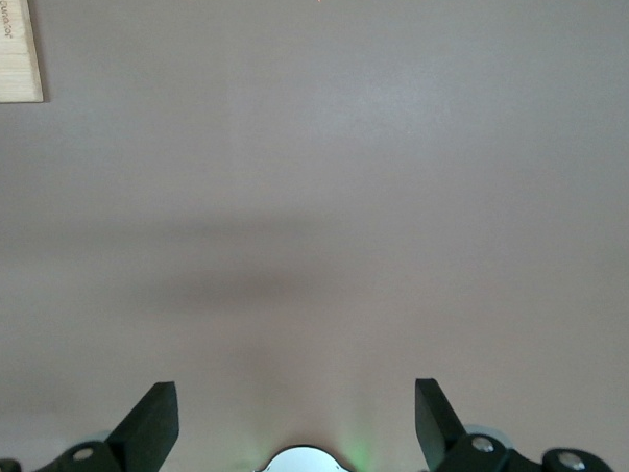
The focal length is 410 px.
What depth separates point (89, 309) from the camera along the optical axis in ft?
2.225

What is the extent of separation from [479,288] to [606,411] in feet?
1.103

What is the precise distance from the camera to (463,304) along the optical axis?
657 millimetres

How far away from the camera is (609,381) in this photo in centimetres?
67.9

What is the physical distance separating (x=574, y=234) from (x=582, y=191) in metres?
0.070

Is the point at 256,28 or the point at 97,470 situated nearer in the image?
the point at 97,470

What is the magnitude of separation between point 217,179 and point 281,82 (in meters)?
0.173

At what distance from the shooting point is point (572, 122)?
0.589m

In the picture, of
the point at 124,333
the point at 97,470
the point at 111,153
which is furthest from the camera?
the point at 124,333

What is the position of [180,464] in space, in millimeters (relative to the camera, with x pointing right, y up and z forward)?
(-246, -422, 740)

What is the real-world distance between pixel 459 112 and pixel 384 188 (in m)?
0.156

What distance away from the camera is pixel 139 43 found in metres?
0.584

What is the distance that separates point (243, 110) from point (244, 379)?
446 millimetres

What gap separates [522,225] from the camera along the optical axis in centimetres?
62.5

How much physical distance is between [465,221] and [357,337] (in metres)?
0.258

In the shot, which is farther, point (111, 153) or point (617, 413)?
point (617, 413)

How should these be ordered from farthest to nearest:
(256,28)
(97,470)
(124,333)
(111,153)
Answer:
(124,333) > (111,153) > (256,28) > (97,470)

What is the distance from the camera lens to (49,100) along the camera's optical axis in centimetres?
60.4

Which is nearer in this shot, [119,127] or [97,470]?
[97,470]

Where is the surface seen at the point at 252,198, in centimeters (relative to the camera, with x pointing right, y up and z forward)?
(-9.5, 5.8, 62.9)

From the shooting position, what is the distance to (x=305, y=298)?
0.663m

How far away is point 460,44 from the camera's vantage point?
22.47 inches

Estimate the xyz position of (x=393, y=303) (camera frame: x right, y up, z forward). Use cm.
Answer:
(13.0, -11.2, 66.0)
